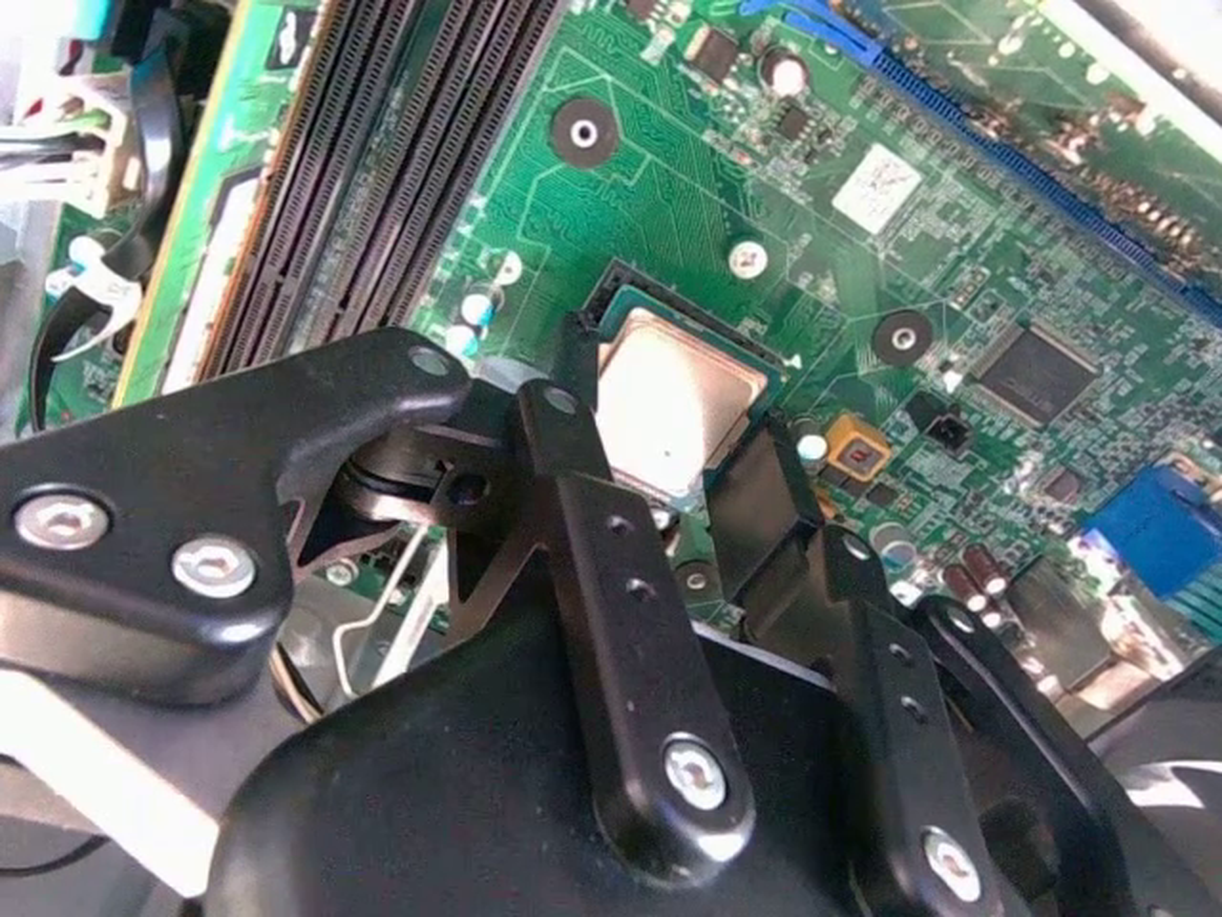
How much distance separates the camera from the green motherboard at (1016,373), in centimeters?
15.7
